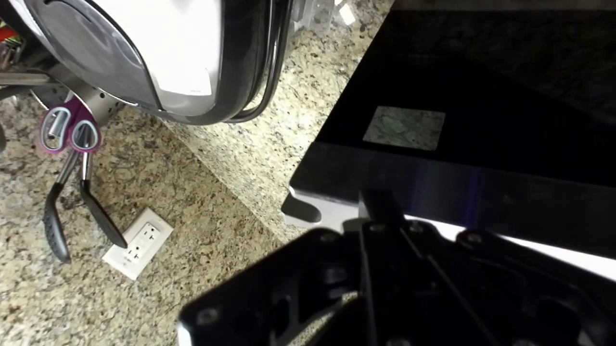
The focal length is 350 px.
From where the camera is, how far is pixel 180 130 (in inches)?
27.75

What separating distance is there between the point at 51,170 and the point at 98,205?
11.7cm

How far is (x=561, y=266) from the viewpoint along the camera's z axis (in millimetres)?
105

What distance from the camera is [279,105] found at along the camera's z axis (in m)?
0.543

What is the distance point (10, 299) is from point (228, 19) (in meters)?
0.532

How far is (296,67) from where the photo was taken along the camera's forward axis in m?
0.480

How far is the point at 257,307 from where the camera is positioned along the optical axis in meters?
0.089

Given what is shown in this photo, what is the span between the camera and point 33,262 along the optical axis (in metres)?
0.525

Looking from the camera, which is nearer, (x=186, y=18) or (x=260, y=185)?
(x=186, y=18)

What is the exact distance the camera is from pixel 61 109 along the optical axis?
1.703 feet

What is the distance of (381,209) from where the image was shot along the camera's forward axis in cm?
14.5

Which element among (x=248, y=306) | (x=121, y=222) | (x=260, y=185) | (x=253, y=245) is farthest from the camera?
(x=253, y=245)

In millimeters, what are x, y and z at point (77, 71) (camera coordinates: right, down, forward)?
(-206, -90, 312)

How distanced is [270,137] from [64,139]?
12.01 inches

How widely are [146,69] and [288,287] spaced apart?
23.3 centimetres

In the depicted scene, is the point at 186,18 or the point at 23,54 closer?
the point at 186,18

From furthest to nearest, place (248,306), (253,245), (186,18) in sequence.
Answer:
(253,245) → (186,18) → (248,306)

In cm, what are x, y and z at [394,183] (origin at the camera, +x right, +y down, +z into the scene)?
(4.2, 0.5, 17.5)

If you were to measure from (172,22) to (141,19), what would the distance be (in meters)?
0.020

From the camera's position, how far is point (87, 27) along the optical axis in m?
0.251

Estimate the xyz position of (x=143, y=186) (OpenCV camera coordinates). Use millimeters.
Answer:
(-313, 25, 660)

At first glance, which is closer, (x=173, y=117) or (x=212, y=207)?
(x=173, y=117)

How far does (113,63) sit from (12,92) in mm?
287
